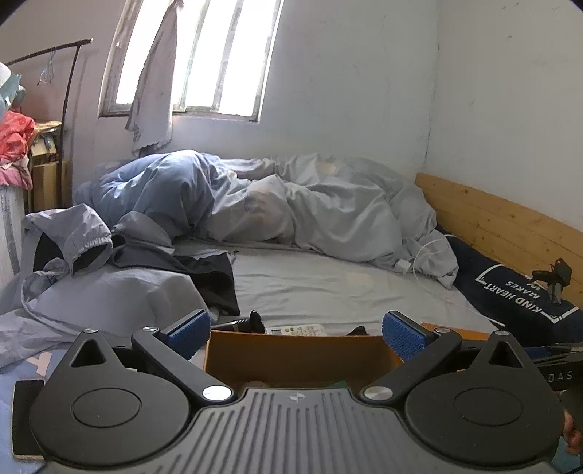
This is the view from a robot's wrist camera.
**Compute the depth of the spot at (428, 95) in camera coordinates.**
148.9 centimeters

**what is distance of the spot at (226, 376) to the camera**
39.9 centimeters

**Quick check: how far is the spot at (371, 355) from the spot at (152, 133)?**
130.0 centimeters

